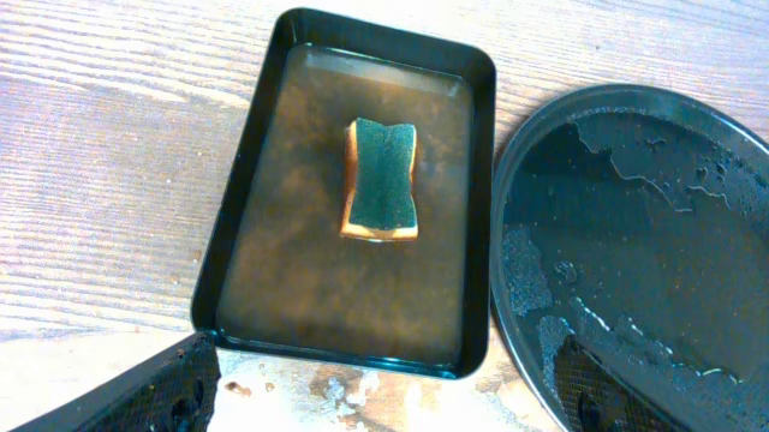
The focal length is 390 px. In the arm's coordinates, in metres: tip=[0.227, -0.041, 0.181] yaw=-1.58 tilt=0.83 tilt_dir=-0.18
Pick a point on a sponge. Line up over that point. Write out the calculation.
Sponge: at (380, 145)
Spot straight below the gripper: (335, 359)
Offset right in the picture ≈ 0.025 m
Offset up in the picture ≈ 0.152 m
Picture right, in the arm's axes = (cos(yaw), sin(yaw)) = (cos(-1.58), sin(-1.58)) = (-0.009, -1.000)
Picture up, in the arm's axes = (-sin(yaw), cos(yaw)) = (1.000, -0.009)
Move = offset right × picture right + offset up × picture up = 0.025 × (-0.009, -1.000) + 0.152 × (1.000, -0.009) = (0.152, -0.026) m
New position = tip + move = (0.227, -0.041) + (0.152, -0.026) = (0.379, -0.067) m
Length of the move = √(0.152² + (-0.026)²) = 0.154 m
Already lined up (within 0.02 m)? 0.154 ≥ 0.02, so no
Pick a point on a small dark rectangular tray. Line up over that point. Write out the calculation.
Small dark rectangular tray: at (367, 322)
Spot straight below the gripper: (335, 359)
Offset right in the picture ≈ 0.022 m
Offset up in the picture ≈ 0.025 m
Picture right, in the arm's axes = (cos(yaw), sin(yaw)) = (cos(-1.58), sin(-1.58)) = (-0.009, -1.000)
Picture up, in the arm's axes = (-sin(yaw), cos(yaw)) = (1.000, -0.009)
Move = offset right × picture right + offset up × picture up = 0.022 × (-0.009, -1.000) + 0.025 × (1.000, -0.009) = (0.025, -0.022) m
New position = tip + move = (0.227, -0.041) + (0.025, -0.022) = (0.252, -0.063) m
Length of the move = √(0.025² + (-0.022)²) = 0.033 m
Already lined up (within 0.02 m)? 0.033 ≥ 0.02, so no
